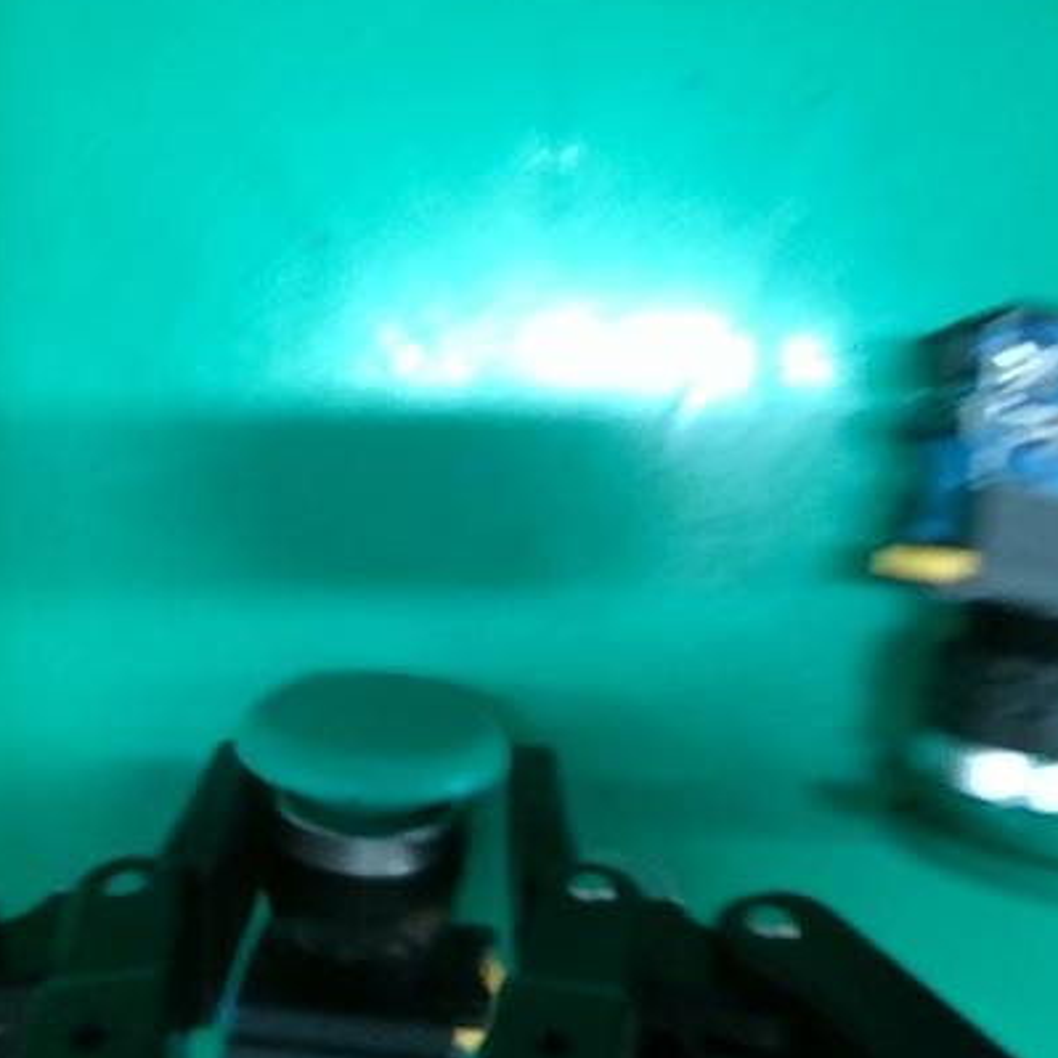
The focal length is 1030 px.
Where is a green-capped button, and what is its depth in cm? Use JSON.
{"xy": [348, 741], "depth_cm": 13.9}
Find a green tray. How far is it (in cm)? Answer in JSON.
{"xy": [306, 232], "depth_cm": 17.0}
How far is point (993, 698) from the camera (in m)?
0.144
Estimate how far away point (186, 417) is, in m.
0.171
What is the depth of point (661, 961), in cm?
10.9
